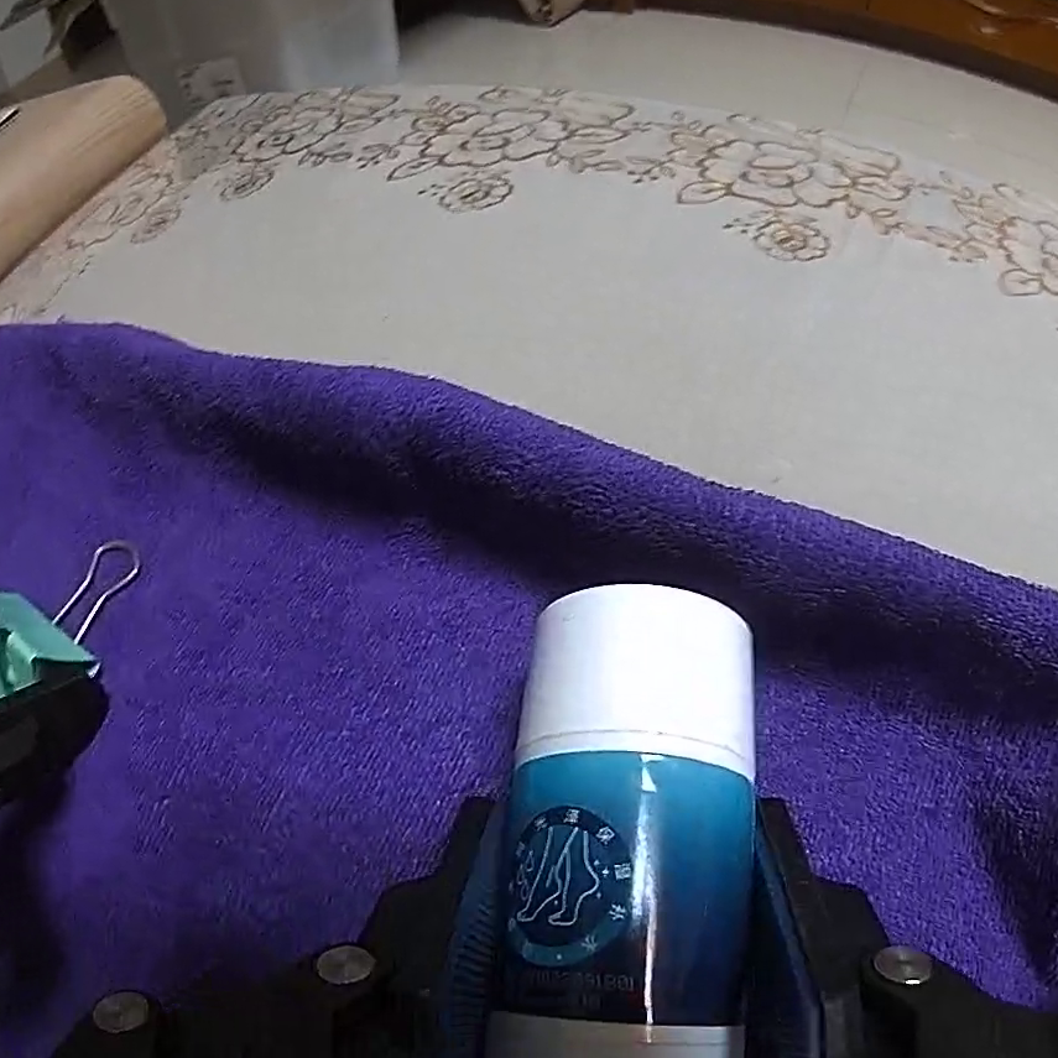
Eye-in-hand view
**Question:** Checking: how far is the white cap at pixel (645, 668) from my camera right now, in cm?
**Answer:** 10 centimeters or so.

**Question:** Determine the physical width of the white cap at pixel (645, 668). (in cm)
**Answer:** Just about 3 centimeters.

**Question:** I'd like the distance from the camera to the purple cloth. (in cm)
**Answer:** It's roughly 12 centimeters from the lens.

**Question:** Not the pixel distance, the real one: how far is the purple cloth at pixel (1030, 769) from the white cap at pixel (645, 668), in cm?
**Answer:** Around 7 centimeters, point to point.

